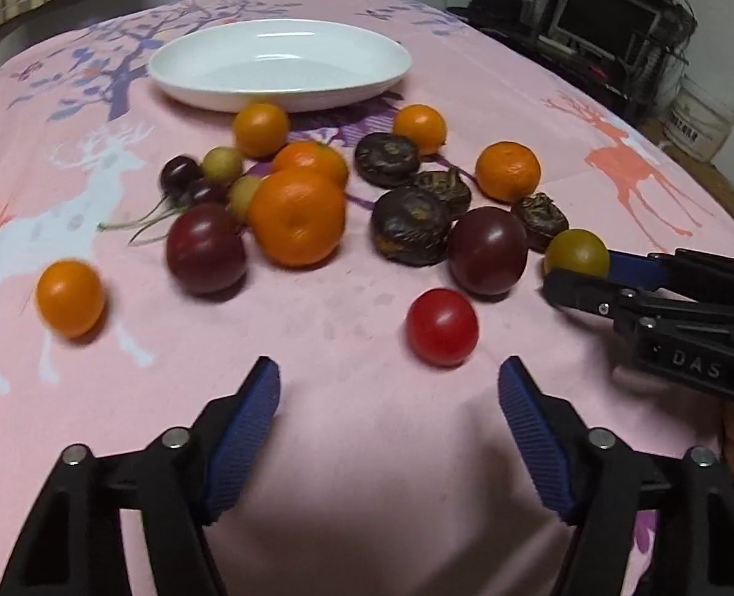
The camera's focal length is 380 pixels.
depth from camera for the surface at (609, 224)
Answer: approximately 23.2 centimetres
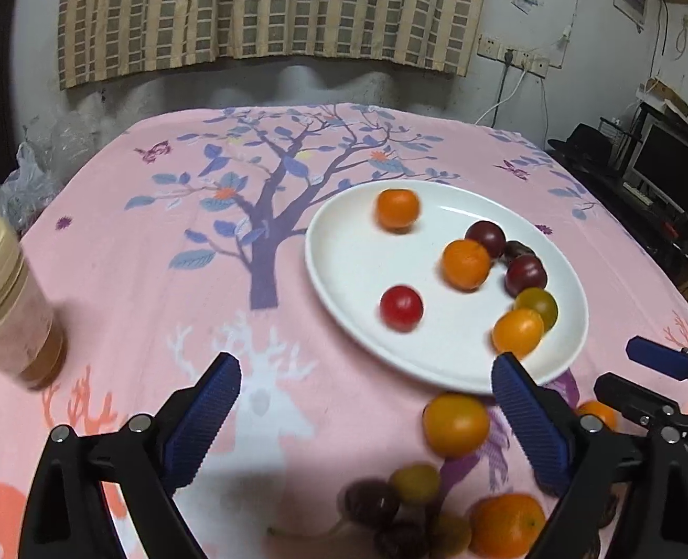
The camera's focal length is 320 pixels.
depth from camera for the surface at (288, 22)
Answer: approximately 69.9 centimetres
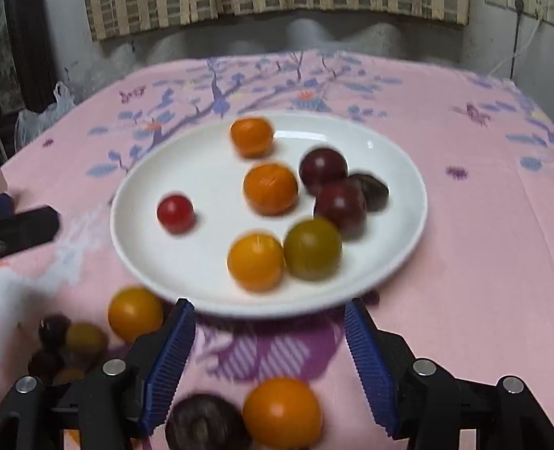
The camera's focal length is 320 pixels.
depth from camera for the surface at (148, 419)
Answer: approximately 6.2 centimetres
